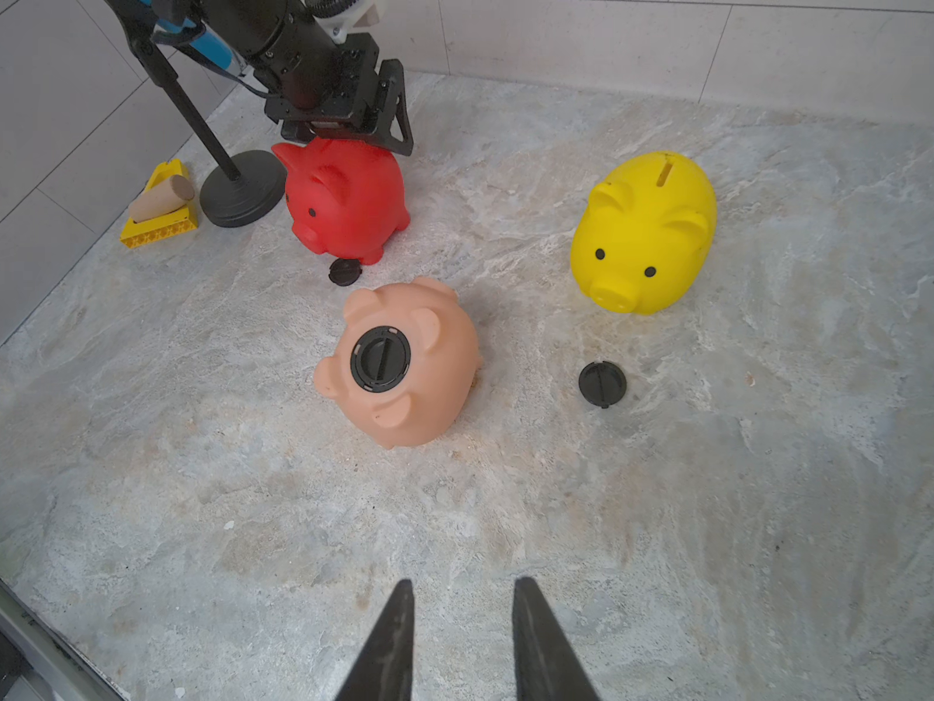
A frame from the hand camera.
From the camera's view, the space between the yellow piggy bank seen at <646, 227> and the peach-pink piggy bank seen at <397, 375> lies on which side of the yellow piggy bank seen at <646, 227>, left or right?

left

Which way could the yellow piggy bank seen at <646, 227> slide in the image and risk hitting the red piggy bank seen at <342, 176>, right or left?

left

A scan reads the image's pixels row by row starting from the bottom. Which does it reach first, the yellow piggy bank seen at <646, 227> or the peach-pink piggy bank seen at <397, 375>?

the peach-pink piggy bank

